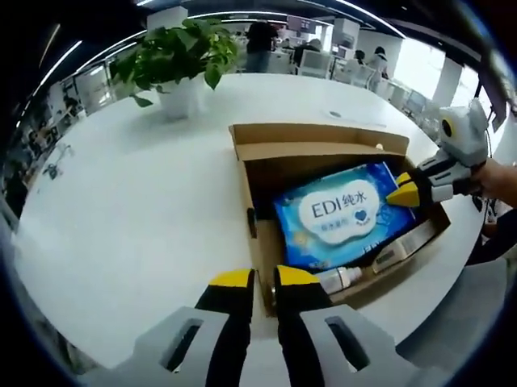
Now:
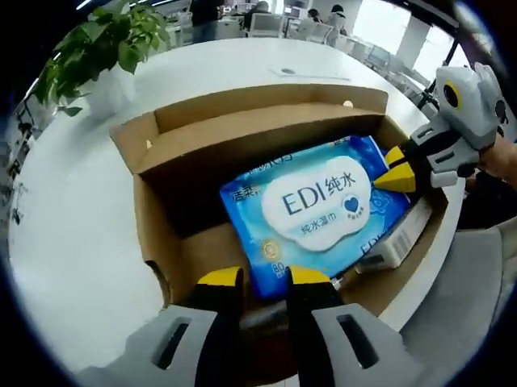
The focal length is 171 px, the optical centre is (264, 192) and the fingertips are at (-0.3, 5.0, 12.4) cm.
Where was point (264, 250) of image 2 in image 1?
[296, 238]
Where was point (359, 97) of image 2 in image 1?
[388, 142]
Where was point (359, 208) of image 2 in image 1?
[367, 218]
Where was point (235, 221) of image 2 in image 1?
[280, 217]
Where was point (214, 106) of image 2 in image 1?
[281, 133]
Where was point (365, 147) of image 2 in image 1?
[379, 172]
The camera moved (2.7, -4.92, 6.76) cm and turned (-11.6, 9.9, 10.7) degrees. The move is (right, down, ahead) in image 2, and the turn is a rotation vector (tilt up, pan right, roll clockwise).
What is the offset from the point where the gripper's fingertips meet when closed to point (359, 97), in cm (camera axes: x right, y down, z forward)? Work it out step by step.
Same point in image 1: (388, 142)
Lens distortion: too large to triangulate
Depth by eye ≈ 21.1 cm
Right of the camera ≈ 15.2 cm
Down from the camera ≈ -15.1 cm
From the fingertips = (right, down, depth) − fingertips = (15.2, -15.1, 21.1) − (-0.3, 5.0, 12.4) = (15.5, -20.1, 8.7) cm
Would closing now pinch that exact spot? no
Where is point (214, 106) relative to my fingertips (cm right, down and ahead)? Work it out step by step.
Same point in image 1: (281, 133)
Lens distortion: too large to triangulate
Depth by eye ≈ 22.6 cm
Right of the camera ≈ -7.6 cm
Down from the camera ≈ -13.0 cm
From the fingertips = (right, down, depth) − fingertips = (-7.6, -13.0, 22.6) − (-0.3, 5.0, 12.4) = (-7.3, -18.0, 10.2) cm
Would closing now pinch that exact spot? no
